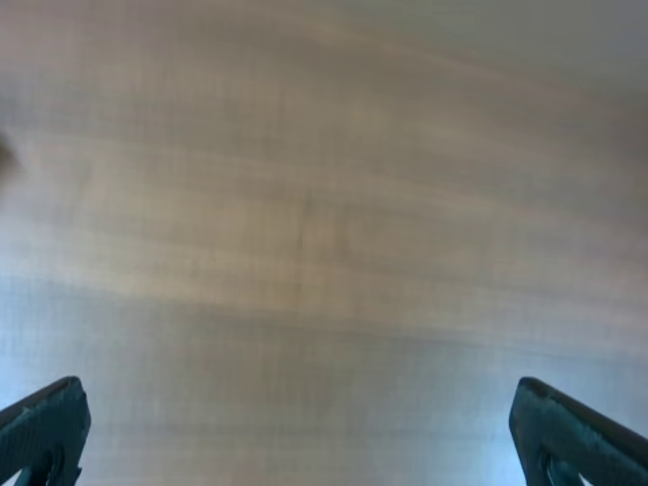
[request] Where along the depth axis is the spot at pixel (546,343), counting from the camera?
[reply] roughly 36.6 centimeters
[request] The spot at pixel (342,424): less than 20 centimeters from camera?
[reply] no
[request] Which would the camera see as farther away: the spot at pixel (97,47) or the spot at pixel (50,208)?
[reply] the spot at pixel (97,47)
[request] Along the viewing direction, how far away is the spot at pixel (20,186)?
[reply] roughly 29.0 centimeters
[request] Identify the one closer to the camera: the spot at pixel (31,72) or the spot at pixel (455,120).
[reply] the spot at pixel (31,72)
[request] Let me check the distance from the spot at pixel (20,186) to the spot at pixel (50,208).
[reply] roughly 2.7 centimeters
